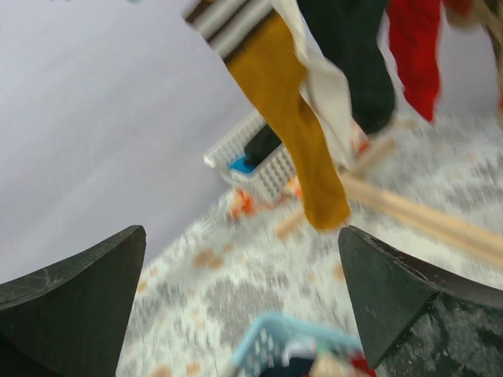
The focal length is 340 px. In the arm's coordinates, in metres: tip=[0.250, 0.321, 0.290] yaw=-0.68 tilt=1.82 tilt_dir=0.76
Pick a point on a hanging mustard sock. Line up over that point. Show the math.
Hanging mustard sock: pixel (292, 118)
Going straight down, the gripper lands: below the picture
Gap right in the picture: about 0.029 m
Gap up in the picture: about 0.198 m
Picture right, in the arm's axes = (cos(yaw), sin(yaw)) = (cos(-0.68), sin(-0.68)) = (0.778, -0.629)
Picture up, in the arm's axes = (-sin(yaw), cos(yaw)) = (0.629, 0.778)
Move = gap right * picture right + gap up * picture up = 0.029 * (0.778, -0.629) + 0.198 * (0.629, 0.778) = (0.147, 0.136) m
Target = tip + move = (0.250, 0.321) + (0.147, 0.136) = (0.397, 0.457) m
Length of the move = sqrt(0.147^2 + 0.136^2) = 0.200 m
Lined up to begin with (within 0.02 m)? 0.200 >= 0.02, so no
